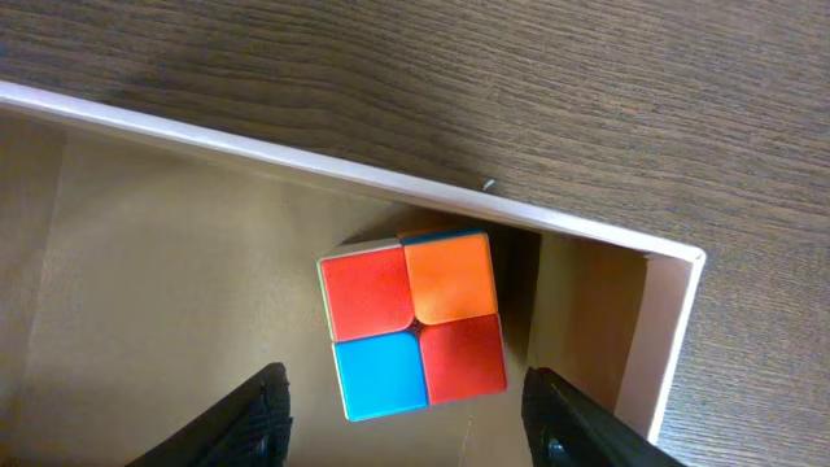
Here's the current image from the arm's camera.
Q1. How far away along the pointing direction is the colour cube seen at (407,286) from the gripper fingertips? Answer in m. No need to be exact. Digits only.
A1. 0.03

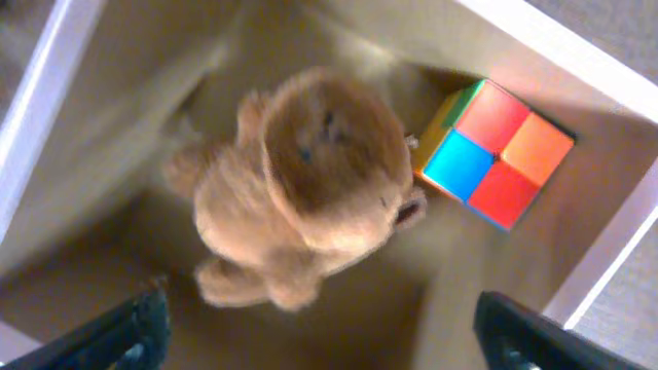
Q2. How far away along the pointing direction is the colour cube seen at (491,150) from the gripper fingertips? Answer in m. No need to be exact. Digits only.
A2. 0.07

